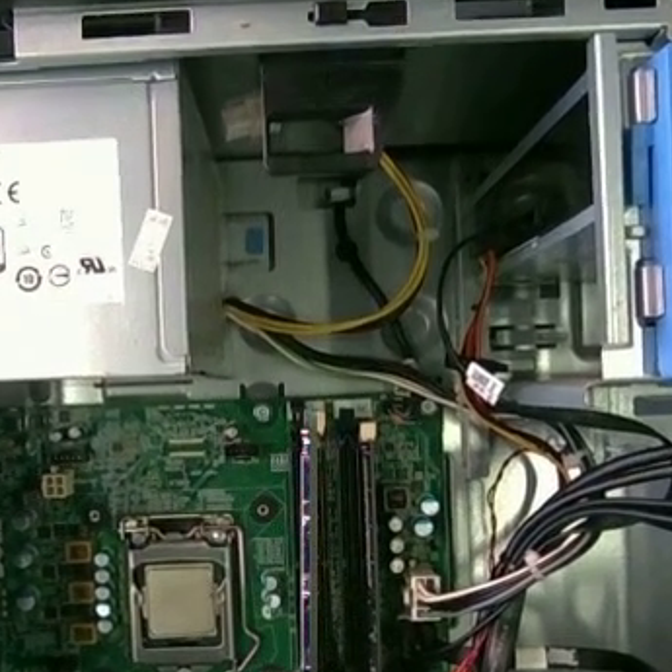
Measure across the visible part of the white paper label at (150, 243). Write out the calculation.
True size ≈ 1.6 cm
Endpoints: (141, 269), (162, 213)
Size in pixels = √((162 - 141)² + (269 - 213)²) = 60 px
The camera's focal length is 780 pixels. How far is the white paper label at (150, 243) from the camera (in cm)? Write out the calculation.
Distance from the camera = focal length × true size / size in pixels = 780 × 1.6 / 60 = 20.8 cm
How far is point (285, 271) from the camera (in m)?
0.35
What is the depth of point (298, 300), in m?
0.35
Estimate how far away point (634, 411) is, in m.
0.29
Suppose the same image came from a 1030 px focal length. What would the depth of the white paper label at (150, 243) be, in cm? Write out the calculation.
Distance from the camera = focal length × true size / size in pixels = 1030 × 1.6 / 60 = 27.5 cm
